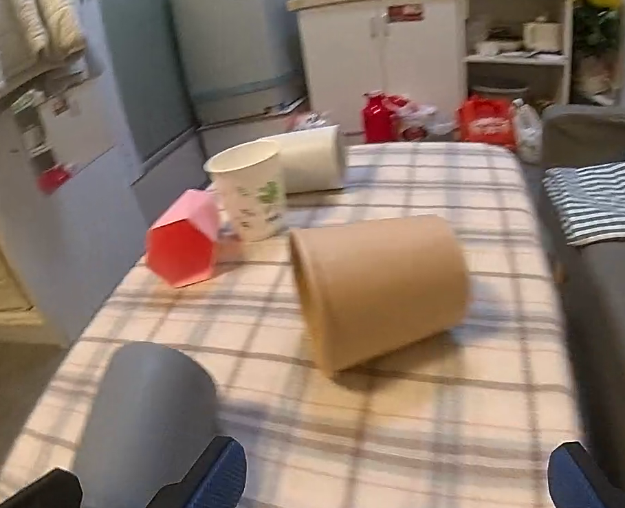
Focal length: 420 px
Seen from the camera, pixel <507, 220> lies at a depth of 355 mm.
Between pixel <534, 240> and pixel <101, 232>, the lens is nearest to pixel <534, 240>.
The scene depth at pixel <586, 313> is 597 mm.
Measured point to point, pixel <489, 157> and pixel <106, 381> are 464 mm apart.
